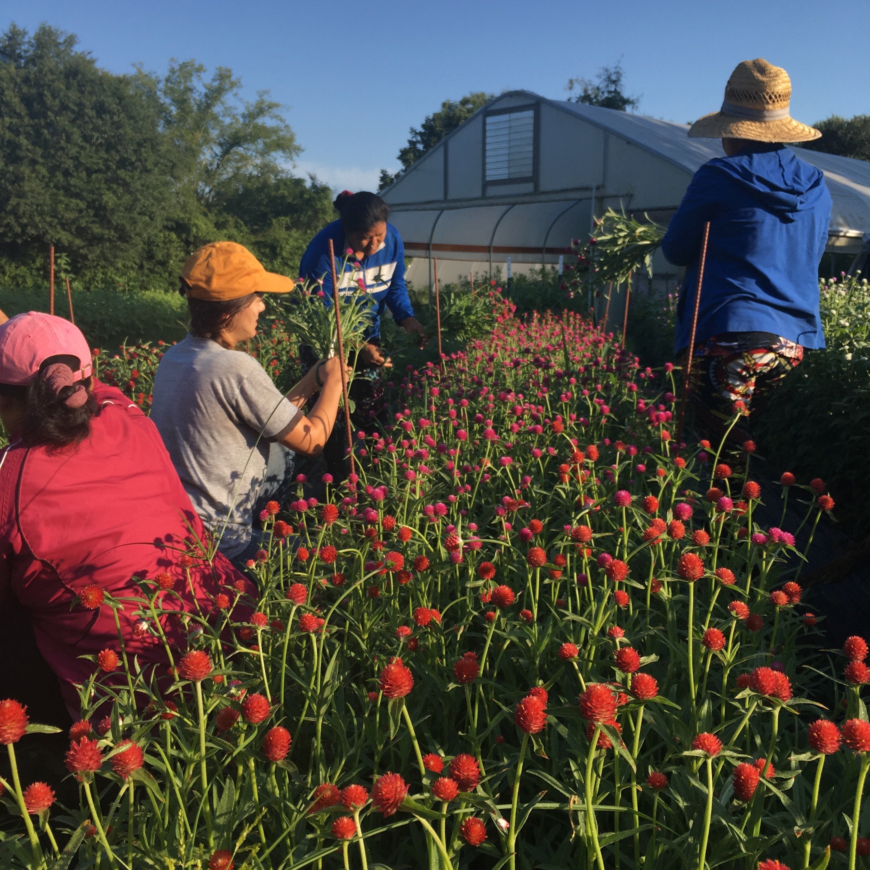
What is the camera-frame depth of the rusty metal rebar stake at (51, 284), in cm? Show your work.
Edge pixels: (52, 244), (51, 314)
Actual size across the view ≈ 28.2 cm
Size in the image = √((52 − 51)² + (314 − 244)²) = 70 px
Focal length ≈ 670 px
Depth = focal length × actual size / size in the image = 670 × 28.2 / 70 = 269.9 cm
